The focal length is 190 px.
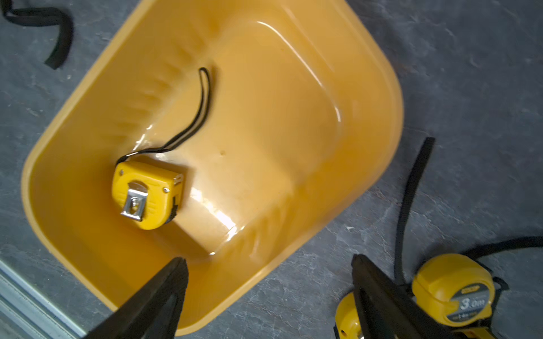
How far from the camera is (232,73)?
0.169 metres

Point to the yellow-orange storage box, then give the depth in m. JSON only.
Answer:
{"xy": [264, 117], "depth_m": 0.174}

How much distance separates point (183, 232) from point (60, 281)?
167 millimetres

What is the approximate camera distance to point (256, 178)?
0.603 feet

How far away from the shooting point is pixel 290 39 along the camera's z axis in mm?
160

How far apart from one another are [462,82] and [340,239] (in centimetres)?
17.0

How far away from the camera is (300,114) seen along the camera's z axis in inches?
6.74

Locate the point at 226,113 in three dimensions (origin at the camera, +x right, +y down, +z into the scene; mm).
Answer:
(-38, -43, 175)

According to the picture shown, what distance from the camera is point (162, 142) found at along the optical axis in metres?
0.183

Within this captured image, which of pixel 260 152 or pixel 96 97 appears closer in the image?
pixel 96 97

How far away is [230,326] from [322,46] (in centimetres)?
27.6

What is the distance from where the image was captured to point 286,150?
177 millimetres

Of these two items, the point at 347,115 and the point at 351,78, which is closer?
the point at 351,78

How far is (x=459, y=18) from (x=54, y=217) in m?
0.354

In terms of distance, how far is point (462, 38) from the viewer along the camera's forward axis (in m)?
0.159

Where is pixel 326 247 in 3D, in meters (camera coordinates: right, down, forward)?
(0.060, 0.080, 0.195)

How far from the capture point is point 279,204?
182 millimetres

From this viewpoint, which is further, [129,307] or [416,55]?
[416,55]
